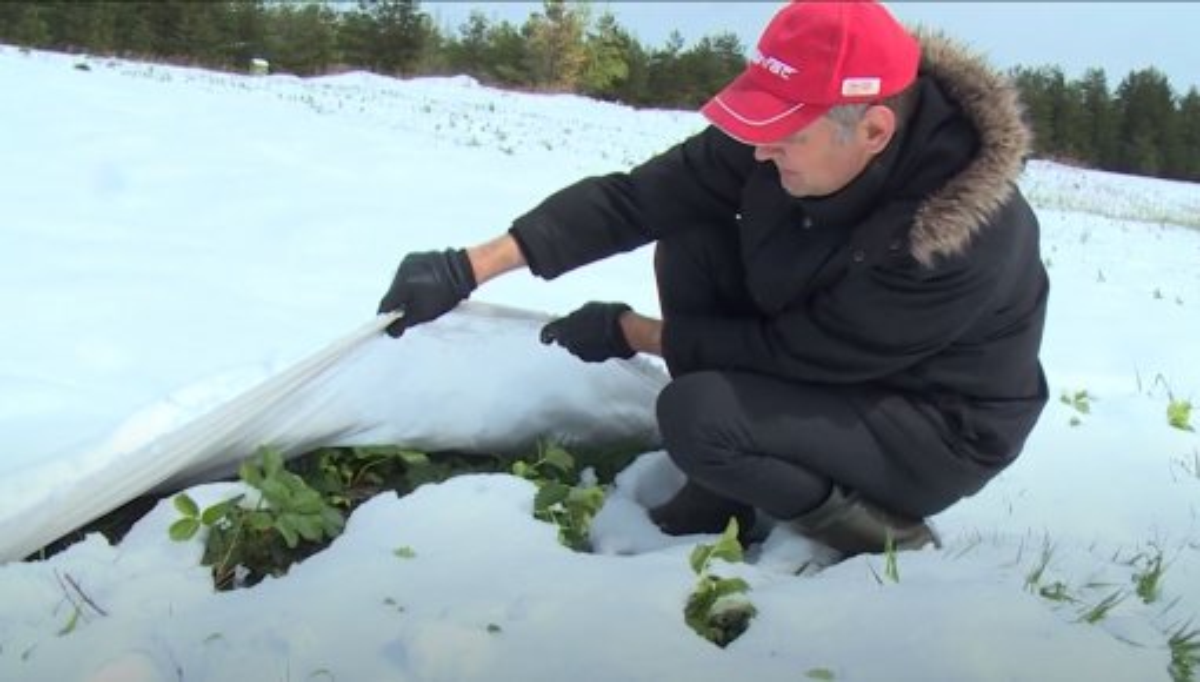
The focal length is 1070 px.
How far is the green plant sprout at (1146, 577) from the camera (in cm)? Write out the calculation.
Edge pixels: (1156, 550), (1145, 603)
True size ≈ 9.8 cm
Size in pixels = sqrt((1156 - 1145)^2 + (603 - 550)^2) = 54 px
Depth = focal length * true size / size in pixels = 1070 * 9.8 / 54 = 194.2 cm
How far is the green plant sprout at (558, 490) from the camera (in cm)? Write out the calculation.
Edge pixels: (523, 459), (586, 552)
True size ≈ 21.7 cm
Size in pixels = sqrt((586 - 523)^2 + (552 - 459)^2) = 112 px
Depth = focal length * true size / size in pixels = 1070 * 21.7 / 112 = 207.3 cm
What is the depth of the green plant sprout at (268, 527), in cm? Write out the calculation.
Edge pixels: (202, 563), (327, 497)
True size ≈ 25.3 cm
Size in pixels = sqrt((327 - 202)^2 + (563 - 497)^2) = 141 px
Depth = focal length * true size / size in pixels = 1070 * 25.3 / 141 = 192.0 cm
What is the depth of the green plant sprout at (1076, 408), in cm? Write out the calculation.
Edge pixels: (1076, 389), (1076, 426)
True size ≈ 10.7 cm
Size in pixels = 426 - 389 = 37 px
Depth = focal length * true size / size in pixels = 1070 * 10.7 / 37 = 309.4 cm
